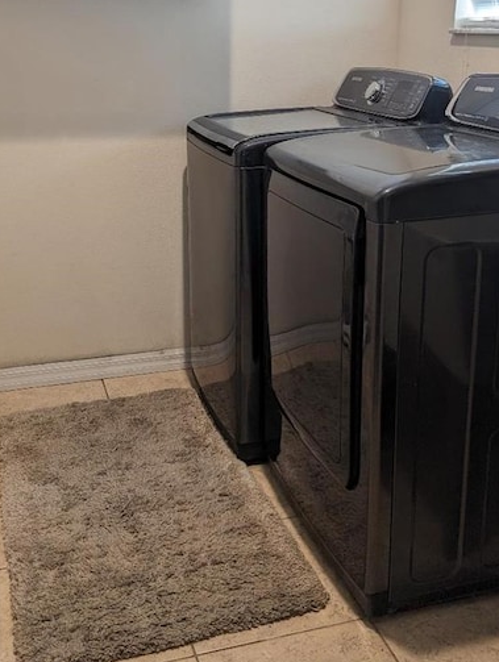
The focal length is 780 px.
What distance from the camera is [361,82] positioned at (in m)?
2.59

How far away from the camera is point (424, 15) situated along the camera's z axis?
2680 mm

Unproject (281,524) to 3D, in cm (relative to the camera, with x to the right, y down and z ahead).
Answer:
(8, 51, 211)

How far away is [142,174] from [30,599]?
4.94ft

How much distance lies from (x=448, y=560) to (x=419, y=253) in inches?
27.9

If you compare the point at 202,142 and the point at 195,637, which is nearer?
the point at 195,637

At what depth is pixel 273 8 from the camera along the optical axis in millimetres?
2714

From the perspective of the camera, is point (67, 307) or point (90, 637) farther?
point (67, 307)

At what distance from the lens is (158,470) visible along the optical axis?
2.35 m

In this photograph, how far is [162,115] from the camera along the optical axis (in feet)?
8.87

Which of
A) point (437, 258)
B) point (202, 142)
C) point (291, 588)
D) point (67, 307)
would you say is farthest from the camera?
point (67, 307)

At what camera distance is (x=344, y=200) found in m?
1.59

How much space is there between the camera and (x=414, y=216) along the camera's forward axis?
4.87ft

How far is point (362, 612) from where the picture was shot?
181cm

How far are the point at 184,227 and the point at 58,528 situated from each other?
1.23 metres

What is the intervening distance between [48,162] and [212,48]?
704mm

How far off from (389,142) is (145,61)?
1147mm

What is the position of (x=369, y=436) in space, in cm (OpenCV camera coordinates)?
(25, 21, 164)

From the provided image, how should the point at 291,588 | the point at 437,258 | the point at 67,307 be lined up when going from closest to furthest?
the point at 437,258
the point at 291,588
the point at 67,307

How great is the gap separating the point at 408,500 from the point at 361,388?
0.26 meters

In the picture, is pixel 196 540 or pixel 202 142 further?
pixel 202 142

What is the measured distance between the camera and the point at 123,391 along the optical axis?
287 cm

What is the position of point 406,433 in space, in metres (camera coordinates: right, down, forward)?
(0.32, 0.21, 1.64)
